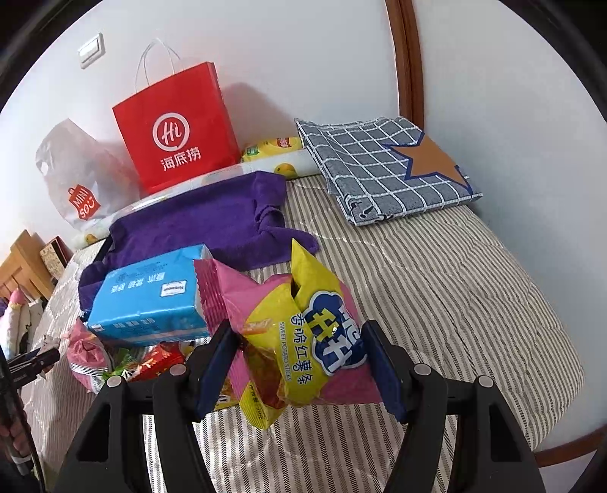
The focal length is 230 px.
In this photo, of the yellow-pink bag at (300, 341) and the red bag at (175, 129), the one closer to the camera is the yellow-pink bag.
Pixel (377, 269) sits 248mm from the camera.
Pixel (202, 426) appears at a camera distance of 149mm.
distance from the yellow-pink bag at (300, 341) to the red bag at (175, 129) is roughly 473mm
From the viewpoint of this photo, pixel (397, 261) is 252mm away.
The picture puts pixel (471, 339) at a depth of 168mm.
